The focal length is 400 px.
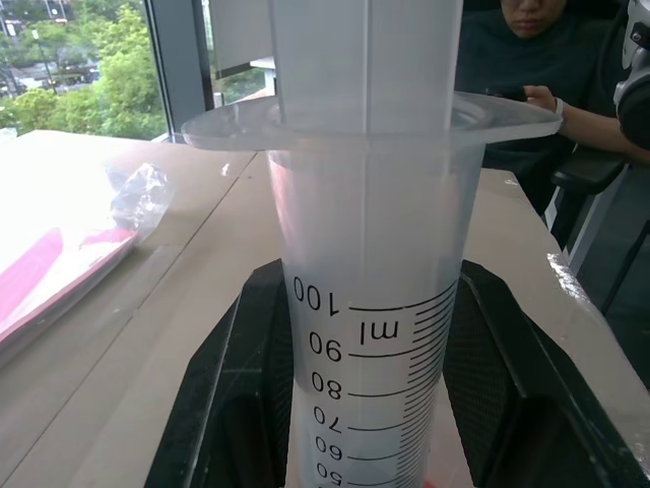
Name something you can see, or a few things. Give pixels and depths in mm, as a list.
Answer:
- syringe barrel (370, 255): 63 mm
- person (539, 61): 876 mm

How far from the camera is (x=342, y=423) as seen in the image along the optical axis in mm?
81

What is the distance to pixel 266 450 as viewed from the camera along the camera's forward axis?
0.212 ft

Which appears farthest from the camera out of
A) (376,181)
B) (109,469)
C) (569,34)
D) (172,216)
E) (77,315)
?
(569,34)

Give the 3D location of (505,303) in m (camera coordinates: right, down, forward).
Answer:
(0.032, 0.010, 0.071)

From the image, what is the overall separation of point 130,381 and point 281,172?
233 mm

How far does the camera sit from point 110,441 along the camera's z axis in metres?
0.21

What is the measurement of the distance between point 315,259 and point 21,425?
9.79 inches

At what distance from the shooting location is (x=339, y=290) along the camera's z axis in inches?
2.62

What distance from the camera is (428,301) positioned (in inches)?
2.69

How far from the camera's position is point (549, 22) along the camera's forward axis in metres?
0.86

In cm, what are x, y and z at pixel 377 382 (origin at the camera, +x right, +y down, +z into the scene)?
(1.0, 2.5, 7.4)

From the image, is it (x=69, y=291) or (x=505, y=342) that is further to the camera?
(x=69, y=291)

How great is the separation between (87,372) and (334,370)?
23.9 cm

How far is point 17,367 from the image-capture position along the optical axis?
0.837ft

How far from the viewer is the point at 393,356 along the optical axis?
7.2cm

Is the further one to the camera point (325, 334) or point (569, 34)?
point (569, 34)

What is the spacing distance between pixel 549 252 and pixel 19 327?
43.6 centimetres
